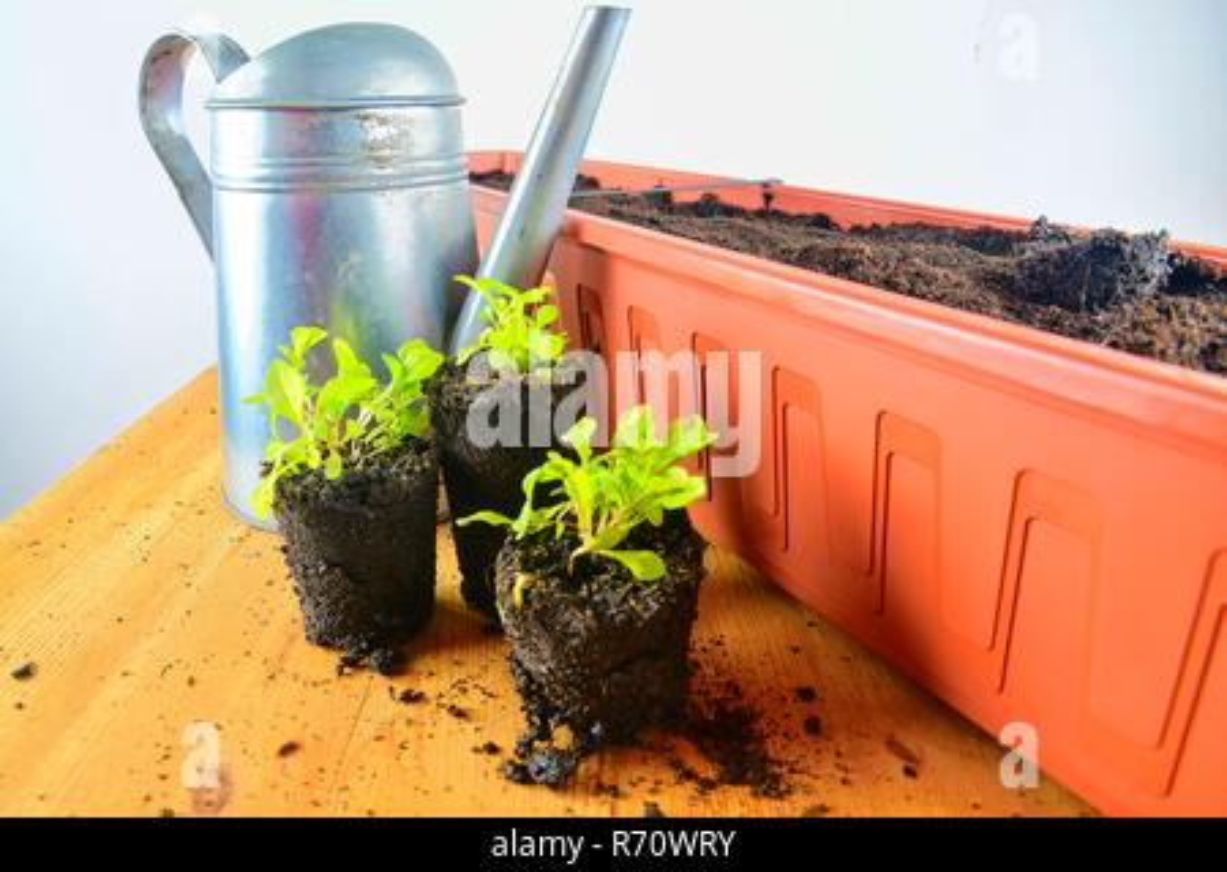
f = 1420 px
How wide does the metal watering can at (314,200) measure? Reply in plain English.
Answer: The metal watering can at (314,200): about 5.0 inches.
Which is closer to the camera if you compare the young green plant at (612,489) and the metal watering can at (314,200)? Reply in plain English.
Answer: The young green plant.
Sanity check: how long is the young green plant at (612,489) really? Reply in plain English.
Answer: Maybe 3.7 inches.
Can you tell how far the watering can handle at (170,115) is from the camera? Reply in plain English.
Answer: 26.7 inches.
